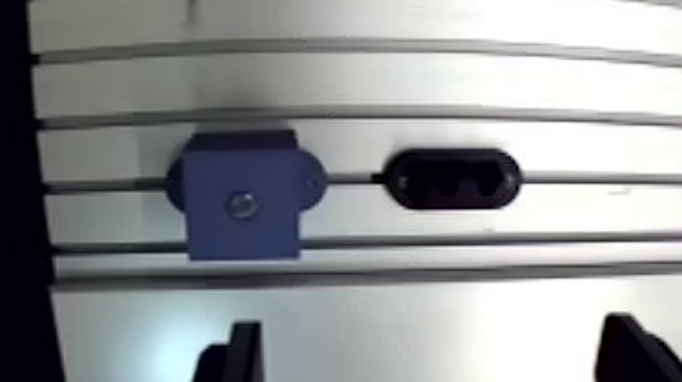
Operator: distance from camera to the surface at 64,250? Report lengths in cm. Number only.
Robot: 51.9
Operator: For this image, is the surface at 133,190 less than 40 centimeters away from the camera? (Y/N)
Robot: N.
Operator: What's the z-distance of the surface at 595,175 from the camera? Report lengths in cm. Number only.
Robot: 54.4
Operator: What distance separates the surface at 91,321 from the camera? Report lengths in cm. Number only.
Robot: 51.9
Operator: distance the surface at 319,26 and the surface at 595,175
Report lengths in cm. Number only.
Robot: 25.0
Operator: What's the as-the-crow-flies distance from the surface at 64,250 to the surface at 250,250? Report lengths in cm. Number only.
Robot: 17.0
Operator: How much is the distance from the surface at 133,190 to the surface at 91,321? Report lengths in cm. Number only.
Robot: 11.0
